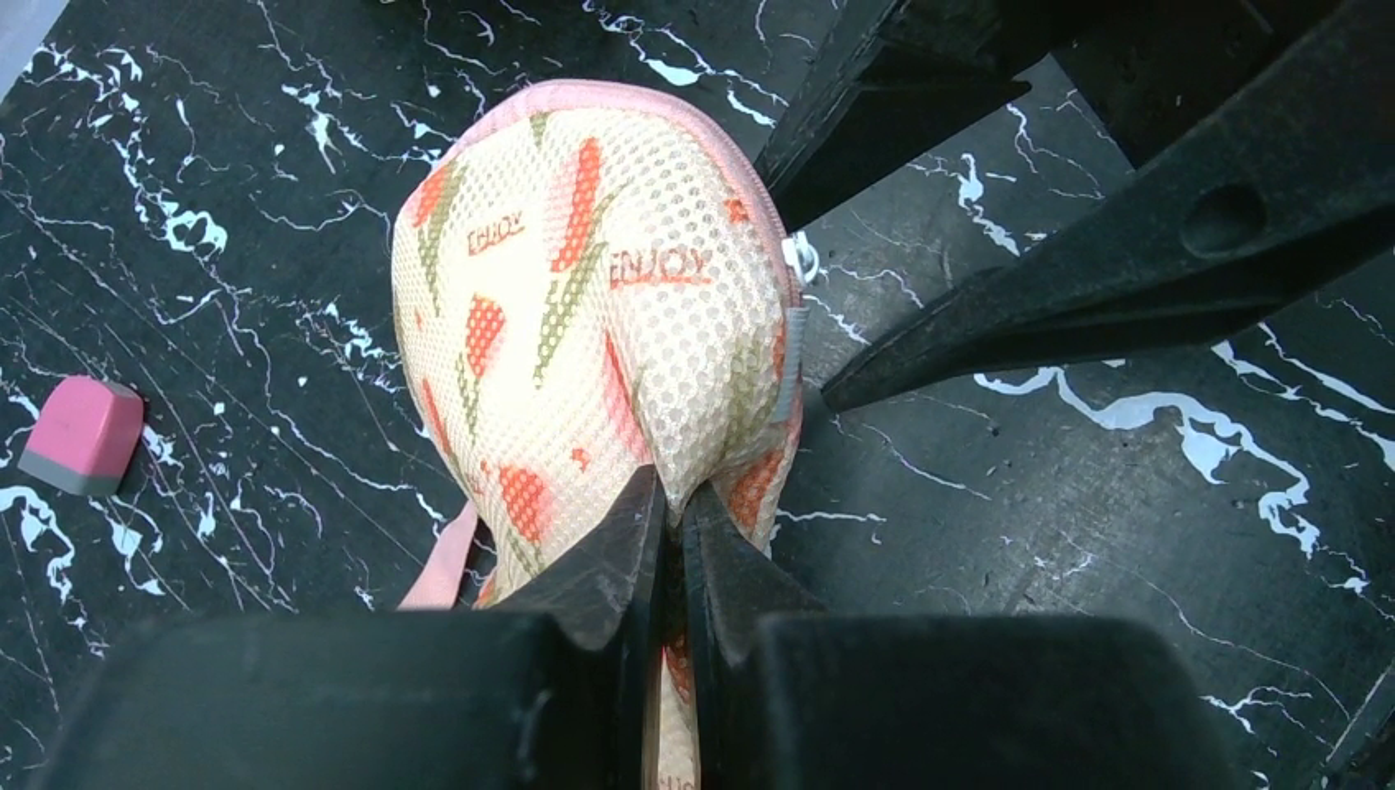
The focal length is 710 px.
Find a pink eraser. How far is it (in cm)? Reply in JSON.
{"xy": [84, 436], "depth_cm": 33.6}
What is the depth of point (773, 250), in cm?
13.4
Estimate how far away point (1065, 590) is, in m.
0.253
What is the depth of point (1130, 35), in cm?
11.8
